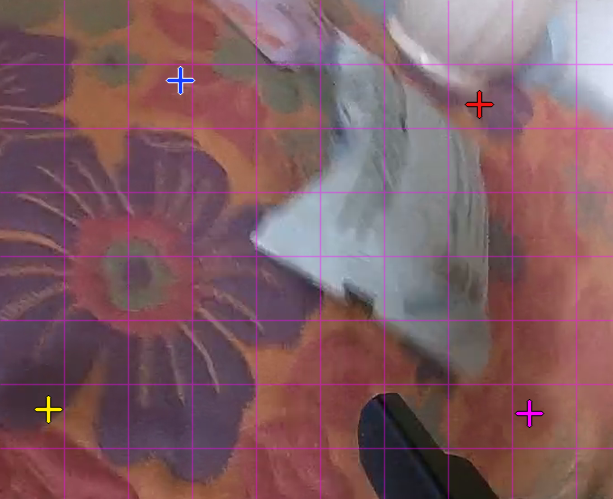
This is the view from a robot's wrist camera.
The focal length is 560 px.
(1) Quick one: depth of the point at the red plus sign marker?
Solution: 30.9 centimeters
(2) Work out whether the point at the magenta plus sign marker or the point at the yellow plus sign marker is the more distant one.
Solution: the point at the magenta plus sign marker
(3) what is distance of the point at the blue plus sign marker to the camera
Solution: 20.6 centimeters
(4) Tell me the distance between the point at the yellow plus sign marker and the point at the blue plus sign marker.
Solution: 13.7 centimeters
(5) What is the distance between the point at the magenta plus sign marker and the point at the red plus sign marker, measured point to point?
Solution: 18.2 centimeters
